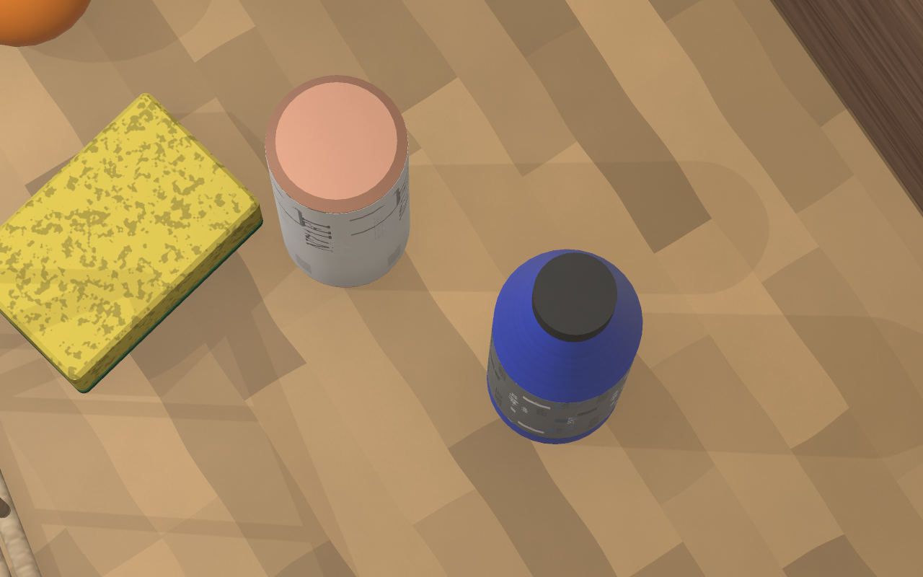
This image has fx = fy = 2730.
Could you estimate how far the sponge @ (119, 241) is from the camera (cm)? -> About 110.3 cm
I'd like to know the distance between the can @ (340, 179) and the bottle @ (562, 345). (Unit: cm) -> About 10.3 cm
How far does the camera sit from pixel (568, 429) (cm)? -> About 108.6 cm
